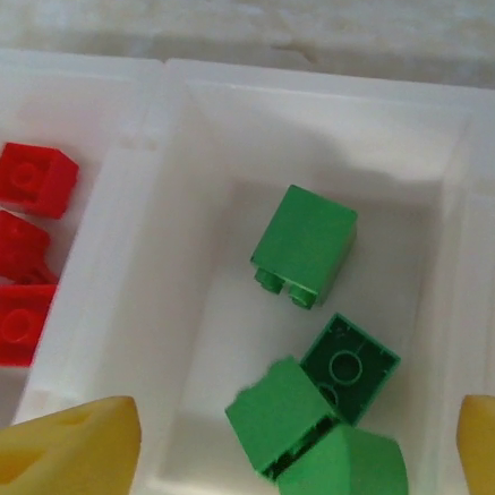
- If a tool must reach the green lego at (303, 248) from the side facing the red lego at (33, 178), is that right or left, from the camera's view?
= left
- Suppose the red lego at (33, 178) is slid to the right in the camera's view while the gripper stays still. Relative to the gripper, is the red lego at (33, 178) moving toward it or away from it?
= toward it
